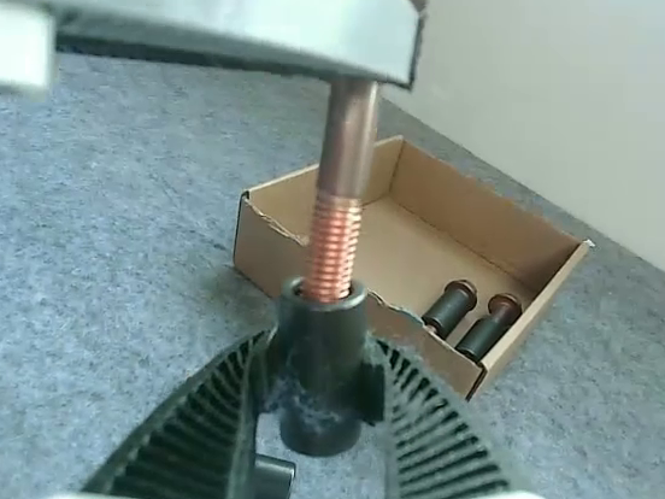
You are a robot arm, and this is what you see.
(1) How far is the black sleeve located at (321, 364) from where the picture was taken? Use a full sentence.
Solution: The depth of the black sleeve located at (321, 364) is 10.5 cm.
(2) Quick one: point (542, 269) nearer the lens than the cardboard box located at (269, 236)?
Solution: No
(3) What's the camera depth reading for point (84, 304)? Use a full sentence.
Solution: In camera coordinates, point (84, 304) has a depth of 26.8 cm.
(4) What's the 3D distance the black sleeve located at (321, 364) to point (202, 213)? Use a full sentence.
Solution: The segment joining the black sleeve located at (321, 364) and point (202, 213) has a length of 25.9 cm.
